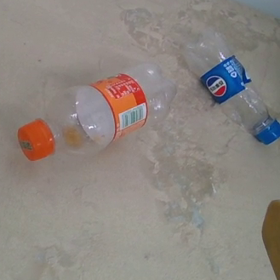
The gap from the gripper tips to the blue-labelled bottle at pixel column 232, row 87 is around 13.5 inches.
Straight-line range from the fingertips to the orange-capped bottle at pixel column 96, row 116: 7.4 inches.
